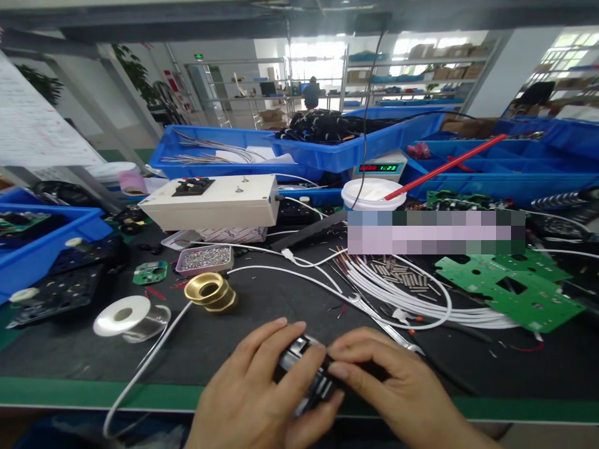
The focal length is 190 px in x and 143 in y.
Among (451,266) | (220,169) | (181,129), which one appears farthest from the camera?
(181,129)

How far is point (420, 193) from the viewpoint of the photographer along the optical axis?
1.530 ft

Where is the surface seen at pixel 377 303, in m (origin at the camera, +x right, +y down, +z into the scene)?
(0.118, 0.159, 0.292)

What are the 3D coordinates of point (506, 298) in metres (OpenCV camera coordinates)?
(0.292, 0.138, 0.265)

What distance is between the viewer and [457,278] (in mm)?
300

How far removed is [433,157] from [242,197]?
0.662 meters

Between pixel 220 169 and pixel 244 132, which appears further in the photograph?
pixel 244 132

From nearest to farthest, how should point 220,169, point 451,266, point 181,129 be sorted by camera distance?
1. point 451,266
2. point 220,169
3. point 181,129

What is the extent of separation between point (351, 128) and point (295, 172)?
0.197 m

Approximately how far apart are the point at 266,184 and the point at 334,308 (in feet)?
0.923

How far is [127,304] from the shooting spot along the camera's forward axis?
10.29 inches

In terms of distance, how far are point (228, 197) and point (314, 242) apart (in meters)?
0.210

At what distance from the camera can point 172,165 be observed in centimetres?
44.4

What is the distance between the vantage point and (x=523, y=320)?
0.812 feet

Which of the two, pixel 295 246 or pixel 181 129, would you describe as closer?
pixel 295 246

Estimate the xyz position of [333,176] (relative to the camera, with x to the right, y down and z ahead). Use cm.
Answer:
(10.1, -19.1, 57.8)

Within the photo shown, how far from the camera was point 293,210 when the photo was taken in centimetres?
46.2

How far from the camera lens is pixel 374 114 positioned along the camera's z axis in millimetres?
659

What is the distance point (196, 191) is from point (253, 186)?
0.091 meters

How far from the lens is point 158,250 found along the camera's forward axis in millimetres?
412

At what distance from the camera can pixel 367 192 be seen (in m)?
0.445

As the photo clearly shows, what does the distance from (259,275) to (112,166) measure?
624 mm
